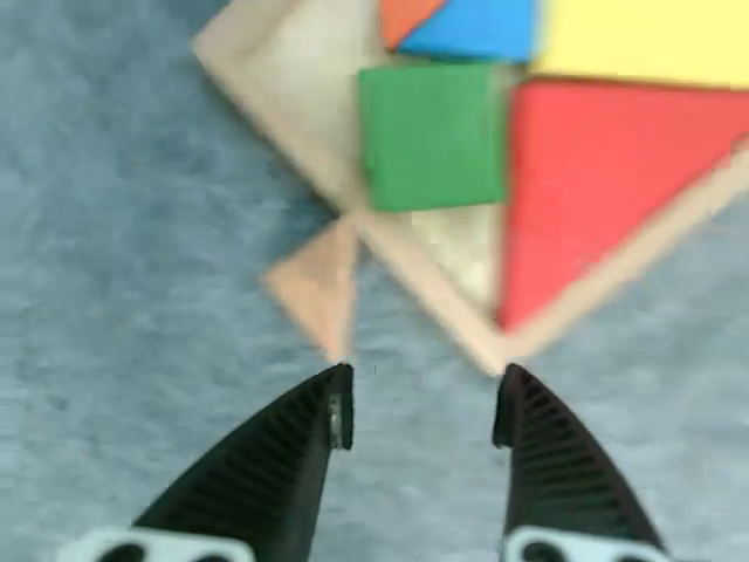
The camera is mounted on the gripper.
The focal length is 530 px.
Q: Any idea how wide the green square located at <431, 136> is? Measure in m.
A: 0.038 metres, roughly.
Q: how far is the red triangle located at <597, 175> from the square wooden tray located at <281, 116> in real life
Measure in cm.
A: Estimated: 8.4 centimetres.
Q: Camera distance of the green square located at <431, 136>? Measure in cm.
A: Roughly 13.6 centimetres.
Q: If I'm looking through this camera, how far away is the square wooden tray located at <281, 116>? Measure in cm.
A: I'd estimate 13.7 centimetres.
